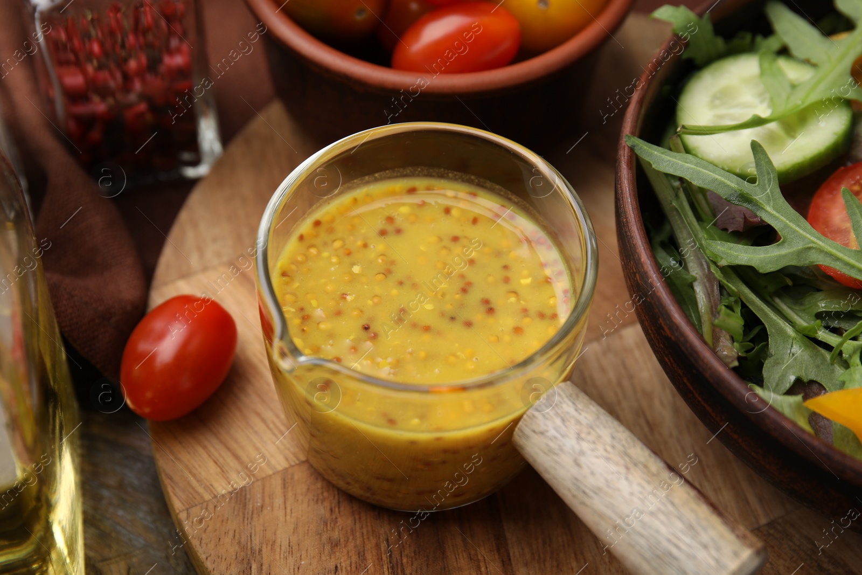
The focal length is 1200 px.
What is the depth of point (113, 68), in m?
0.324
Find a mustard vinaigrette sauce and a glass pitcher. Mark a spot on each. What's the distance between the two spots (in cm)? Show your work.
Mustard vinaigrette sauce: pixel (423, 281), depth ≈ 26.5 cm
Glass pitcher: pixel (418, 415), depth ≈ 23.8 cm
Offset in the image plane ≈ 2.7 cm
Depth offset = 26.5 - 23.8 = 2.7 cm
Straight-line distance = √(offset in the image plane² + depth offset²) = √(2.7² + 2.7²) = 3.8 cm
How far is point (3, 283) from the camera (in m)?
0.267
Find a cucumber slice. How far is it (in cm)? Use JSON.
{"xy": [749, 98], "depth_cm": 29.2}
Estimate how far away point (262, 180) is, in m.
0.330
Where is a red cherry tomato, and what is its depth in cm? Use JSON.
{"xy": [176, 357], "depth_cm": 27.7}
